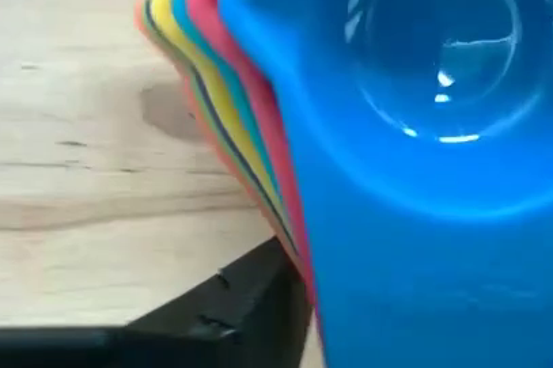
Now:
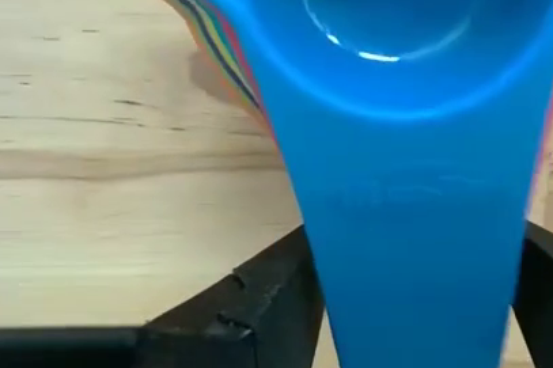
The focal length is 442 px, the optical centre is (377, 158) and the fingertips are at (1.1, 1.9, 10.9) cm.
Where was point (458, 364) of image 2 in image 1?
out of view
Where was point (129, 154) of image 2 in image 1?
[73, 200]
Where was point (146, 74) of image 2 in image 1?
[96, 112]
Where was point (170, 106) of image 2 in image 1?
[118, 146]
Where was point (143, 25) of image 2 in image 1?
[93, 60]
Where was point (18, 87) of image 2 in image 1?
out of view
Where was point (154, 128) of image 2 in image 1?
[102, 170]
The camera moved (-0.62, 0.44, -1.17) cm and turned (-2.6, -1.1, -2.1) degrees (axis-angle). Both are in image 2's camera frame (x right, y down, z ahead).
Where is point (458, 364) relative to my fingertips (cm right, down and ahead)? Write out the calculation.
Match in image 1: out of view, so can't triangulate
Depth by eye ≈ 9.0 cm
Right of the camera = (x − centre x) × depth ÷ focal length = (458 − 377) × 9.0 ÷ 442 = 1.6 cm
Down from the camera = (y − centre y) × depth ÷ focal length = (364 − 158) × 9.0 ÷ 442 = 4.2 cm
Offset = (right, down, depth) − fingertips = (1.6, 4.2, 9.0) − (1.1, 1.9, 10.9) = (0.5, 2.3, -1.9) cm
Between the fingers? maybe
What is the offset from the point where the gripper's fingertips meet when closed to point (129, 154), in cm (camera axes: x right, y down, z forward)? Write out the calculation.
Match in image 1: (73, 200)
Lens distortion: small
With the camera's turn undone = (73, 200) rotated by (2.6, 1.1, 2.1) degrees = (85, 169)
Disparity in x = 85 − 129 = -44 px
Pixels from centre = 85 − 377 = -292 px
Depth = (focal length × move right − pixels from centre × move ahead) ÷ disparity = (442 × (-0.62) − (-292) × (-1.17)) ÷ (-44) = (-274.04 − 341.64) ÷ (-44) = -615.68 ÷ (-44) = 14.0 cm
Right of the camera = (x − centre x) × depth ÷ focal length = (129 − 377) × 14.0 ÷ 442 = -7.9 cm
Down from the camera = (y − centre y) × depth ÷ focal length = (154 − 158) × 14.0 ÷ 442 = -0.1 cm
Offset = (right, down, depth) − fingertips = (-7.9, -0.1, 14.0) − (1.1, 1.9, 10.9) = (-9.0, -2.0, 3.1) cm
Between the fingers? no
